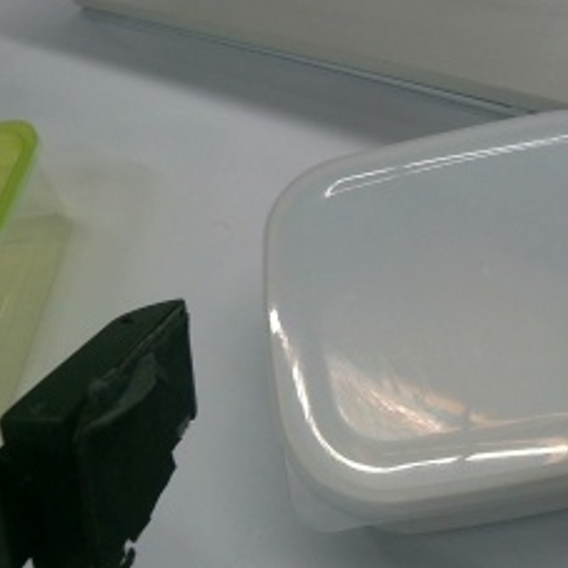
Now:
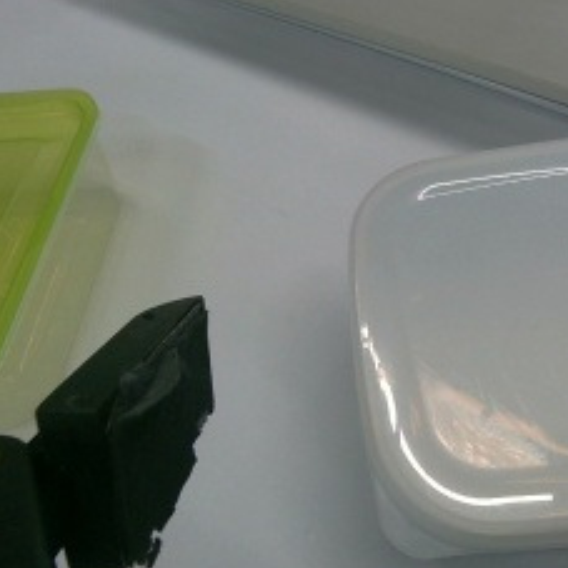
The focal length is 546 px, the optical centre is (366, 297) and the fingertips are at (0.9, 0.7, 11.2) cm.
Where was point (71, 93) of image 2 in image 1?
[12, 124]
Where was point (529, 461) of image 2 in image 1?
[429, 429]
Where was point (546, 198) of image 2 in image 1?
[450, 185]
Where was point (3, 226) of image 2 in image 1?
out of view
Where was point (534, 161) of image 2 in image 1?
[437, 150]
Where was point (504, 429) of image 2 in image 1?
[405, 401]
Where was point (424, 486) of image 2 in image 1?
[328, 461]
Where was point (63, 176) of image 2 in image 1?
[4, 201]
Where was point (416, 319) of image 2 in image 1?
[327, 306]
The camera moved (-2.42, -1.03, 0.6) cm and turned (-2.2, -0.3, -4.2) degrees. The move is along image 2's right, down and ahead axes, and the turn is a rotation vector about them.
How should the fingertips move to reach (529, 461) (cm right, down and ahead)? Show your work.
Match in image 1: (429, 429)
Lens distortion: small
Corrected for the turn = (429, 429) rotated by (2.2, 0.3, 4.2) degrees = (422, 411)
Parallax in x = 422 - 529 = -107 px
Pixels from centre = 422 - 366 = 56 px
Depth = (focal length × move right - pixels from centre × move ahead) / parallax = (546 × (-2.42) - 56 × 0.6) / (-107) = (-1321.32 - 33.6) / (-107) = -1354.92 / (-107) = 12.7 cm
Right of the camera = (x - centre x) × depth / focal length = (529 - 366) × 12.7 / 546 = 3.8 cm
Down from the camera = (y - centre y) × depth / focal length = (461 - 297) × 12.7 / 546 = 3.8 cm
Offset = (right, down, depth) - fingertips = (3.8, 3.8, 12.7) - (0.9, 0.7, 11.2) = (2.9, 3.1, 1.5) cm
If I closed now, would that point be between the fingertips? no
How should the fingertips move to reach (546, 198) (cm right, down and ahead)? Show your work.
Match in image 1: (450, 185)
Lens distortion: small
Corrected for the turn = (450, 185) rotated by (2.2, 0.3, 4.2) degrees = (462, 170)
Parallax in x = 462 - 546 = -84 px
Pixels from centre = 462 - 366 = 96 px
Depth = (focal length × move right - pixels from centre × move ahead) / parallax = (546 × (-2.42) - 96 × 0.6) / (-84) = (-1321.32 - 57.6) / (-84) = -1378.92 / (-84) = 16.4 cm
Right of the camera = (x - centre x) × depth / focal length = (546 - 366) × 16.4 / 546 = 5.4 cm
Down from the camera = (y - centre y) × depth / focal length = (198 - 297) × 16.4 / 546 = -3.0 cm
Offset = (right, down, depth) - fingertips = (5.4, -3.0, 16.4) - (0.9, 0.7, 11.2) = (4.5, -3.7, 5.2) cm
If I closed now, would that point be between the fingertips? no
